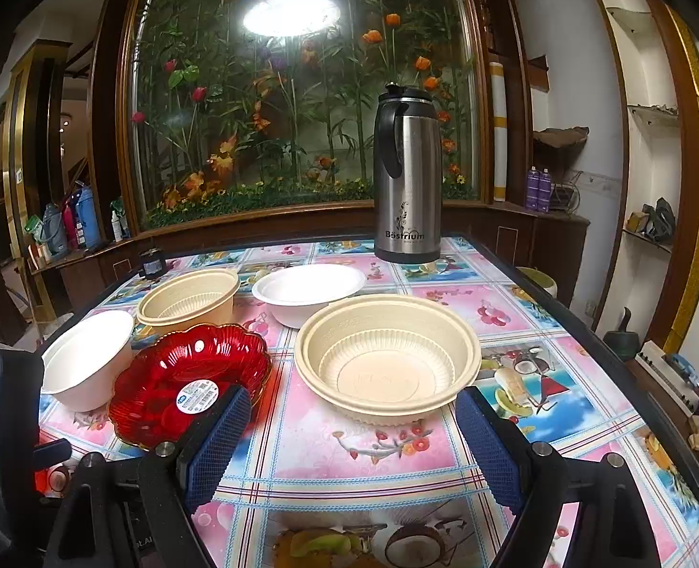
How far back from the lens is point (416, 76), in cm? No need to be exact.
111 centimeters
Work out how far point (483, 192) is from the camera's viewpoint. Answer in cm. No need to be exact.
130 centimeters
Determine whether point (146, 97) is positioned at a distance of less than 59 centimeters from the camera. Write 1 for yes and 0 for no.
0
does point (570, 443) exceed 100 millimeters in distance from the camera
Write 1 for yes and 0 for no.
1
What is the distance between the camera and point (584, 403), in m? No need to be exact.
0.18 meters
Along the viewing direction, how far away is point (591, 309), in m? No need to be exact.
1.18 meters
